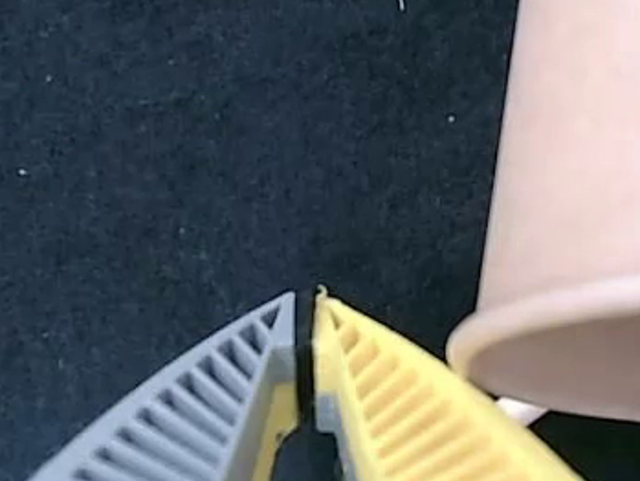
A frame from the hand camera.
what depth is point column 492, row 169 at
Report lengths in cm. Number only. 13.7
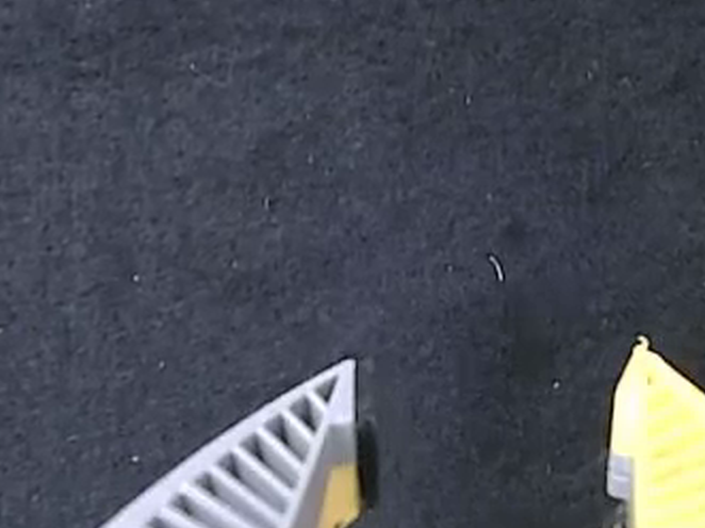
what depth is point column 650, row 137 at
Report lengths in cm. Number only. 17.0
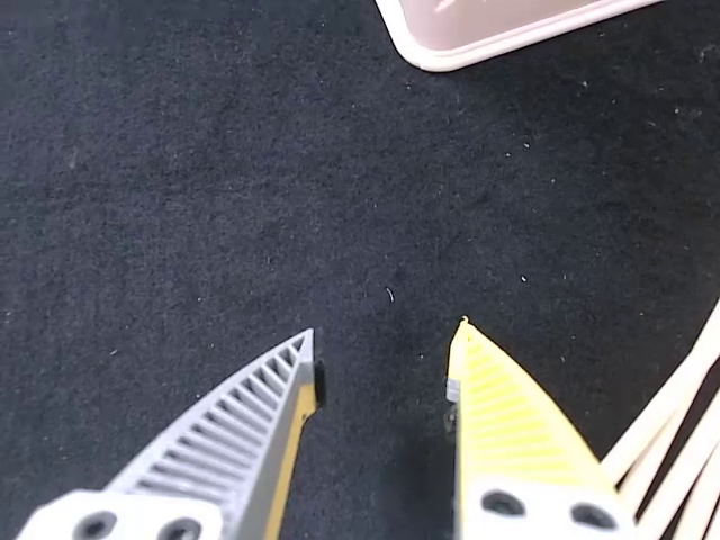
what depth is point column 383, row 284 at
Report lengths in cm. Number only. 17.0
